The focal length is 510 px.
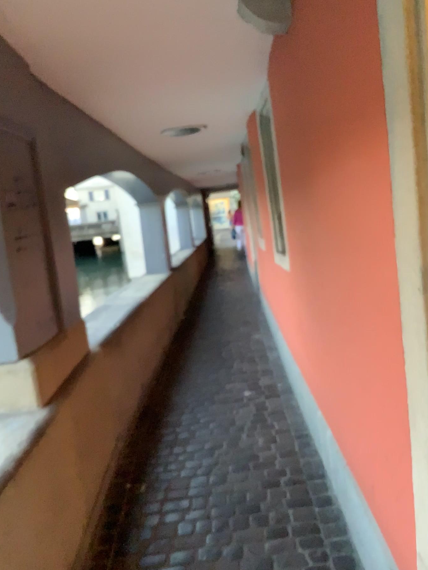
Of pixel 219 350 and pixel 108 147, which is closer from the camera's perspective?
pixel 108 147

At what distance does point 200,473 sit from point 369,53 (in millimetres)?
2193

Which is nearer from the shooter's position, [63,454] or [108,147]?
[63,454]

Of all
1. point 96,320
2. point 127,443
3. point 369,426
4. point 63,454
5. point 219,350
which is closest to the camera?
point 369,426

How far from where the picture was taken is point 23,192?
2.13 m

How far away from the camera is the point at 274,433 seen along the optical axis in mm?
2998

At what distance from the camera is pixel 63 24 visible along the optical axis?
6.26 ft

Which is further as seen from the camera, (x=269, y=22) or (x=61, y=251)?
(x=61, y=251)

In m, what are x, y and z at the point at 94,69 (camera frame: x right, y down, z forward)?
(-0.56, -1.01, 2.38)

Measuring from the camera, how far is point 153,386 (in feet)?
13.6

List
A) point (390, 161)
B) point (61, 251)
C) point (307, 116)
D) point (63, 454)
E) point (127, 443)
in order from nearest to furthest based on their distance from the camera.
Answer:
point (390, 161)
point (307, 116)
point (63, 454)
point (61, 251)
point (127, 443)

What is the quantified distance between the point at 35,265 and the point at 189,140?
9.04 feet

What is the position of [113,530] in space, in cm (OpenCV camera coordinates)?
(-45, 110, 229)

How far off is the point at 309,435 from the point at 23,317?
1.64 metres

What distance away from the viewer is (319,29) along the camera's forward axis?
4.81 ft

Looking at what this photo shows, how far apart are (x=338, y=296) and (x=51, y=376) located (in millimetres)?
1261

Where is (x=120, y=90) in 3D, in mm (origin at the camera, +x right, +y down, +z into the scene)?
(-506, -1051, 2747)

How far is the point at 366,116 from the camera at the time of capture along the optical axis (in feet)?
3.80

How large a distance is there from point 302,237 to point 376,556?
4.26ft

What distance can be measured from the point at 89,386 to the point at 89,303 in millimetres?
1352

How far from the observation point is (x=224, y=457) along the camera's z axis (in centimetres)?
280

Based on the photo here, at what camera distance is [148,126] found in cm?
381

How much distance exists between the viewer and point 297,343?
9.93ft
